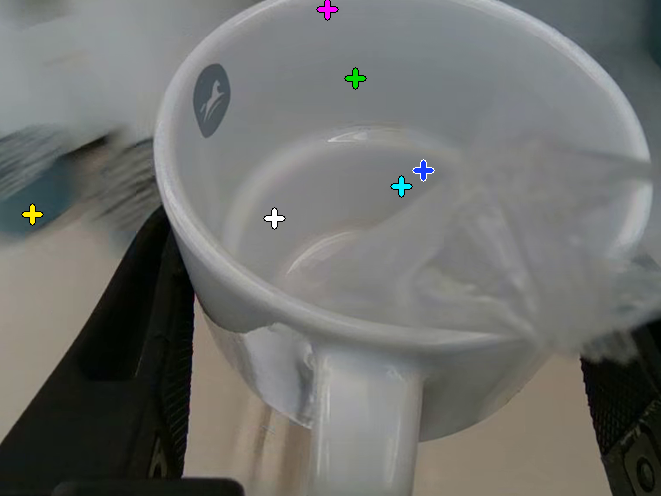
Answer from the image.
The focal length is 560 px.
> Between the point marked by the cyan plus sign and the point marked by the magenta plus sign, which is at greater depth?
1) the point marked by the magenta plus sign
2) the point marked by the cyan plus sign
2
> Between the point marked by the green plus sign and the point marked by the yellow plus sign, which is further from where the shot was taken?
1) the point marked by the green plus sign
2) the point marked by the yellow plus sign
2
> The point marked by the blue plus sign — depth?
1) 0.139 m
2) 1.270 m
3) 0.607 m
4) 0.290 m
1
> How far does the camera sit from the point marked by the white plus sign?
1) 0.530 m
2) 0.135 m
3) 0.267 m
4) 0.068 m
2
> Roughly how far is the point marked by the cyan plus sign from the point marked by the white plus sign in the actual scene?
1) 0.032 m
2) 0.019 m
1
